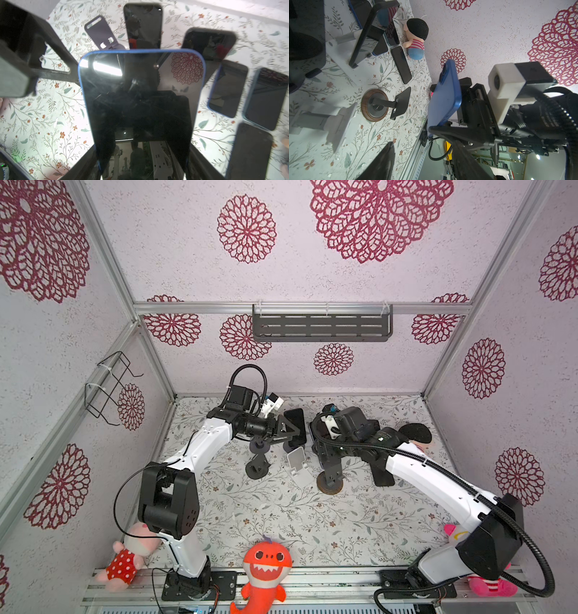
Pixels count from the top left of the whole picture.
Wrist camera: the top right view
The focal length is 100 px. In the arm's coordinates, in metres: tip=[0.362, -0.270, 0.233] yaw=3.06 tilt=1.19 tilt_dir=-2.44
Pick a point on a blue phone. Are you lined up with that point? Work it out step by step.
Blue phone: pixel (445, 100)
Spot straight below the gripper: (322, 131)
Offset right in the image ≈ 0.034 m
Offset up in the image ≈ 0.045 m
Image right, in the arm's axes = (cos(yaw), sin(yaw)) = (cos(3.06), sin(3.06)) = (-0.997, 0.082)
Image up, in the arm's axes = (-sin(yaw), cos(yaw)) = (-0.082, -0.997)
Move = offset right × image right + offset up × image up = 0.034 × (-0.997, 0.082) + 0.045 × (-0.082, -0.997) = (-0.038, -0.042) m
New position = tip + move = (0.362, -0.270) + (-0.038, -0.042) = (0.324, -0.312) m
Distance to move = √((-0.038)² + (-0.042)²) = 0.057 m
Lined up (within 0.02 m)? 0.057 ≥ 0.02, so no
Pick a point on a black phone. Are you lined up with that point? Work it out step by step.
Black phone: pixel (401, 65)
Spot straight below the gripper: (322, 131)
Offset right in the image ≈ 0.213 m
Offset up in the image ≈ 0.228 m
Image right, in the arm's axes = (cos(yaw), sin(yaw)) = (cos(3.06), sin(3.06)) = (-0.997, 0.082)
Image up, in the arm's axes = (-sin(yaw), cos(yaw)) = (-0.082, -0.997)
Move = offset right × image right + offset up × image up = 0.213 × (-0.997, 0.082) + 0.228 × (-0.082, -0.997) = (-0.231, -0.210) m
New position = tip + move = (0.362, -0.270) + (-0.231, -0.210) = (0.131, -0.480) m
Distance to move = √((-0.231)² + (-0.210)²) = 0.312 m
Lined up (within 0.02 m)? 0.312 ≥ 0.02, so no
